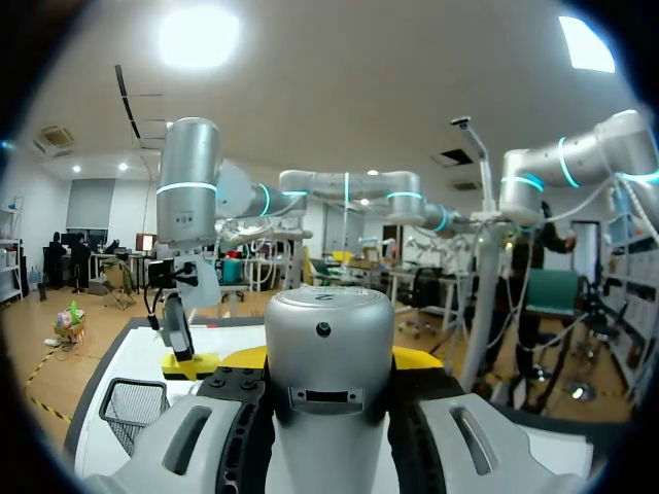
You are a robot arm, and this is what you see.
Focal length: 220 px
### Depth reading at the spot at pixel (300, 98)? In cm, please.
It's about 191 cm away.

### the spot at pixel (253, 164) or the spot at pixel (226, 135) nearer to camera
Going with the spot at pixel (226, 135).

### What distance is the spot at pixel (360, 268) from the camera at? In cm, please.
It's about 456 cm away.

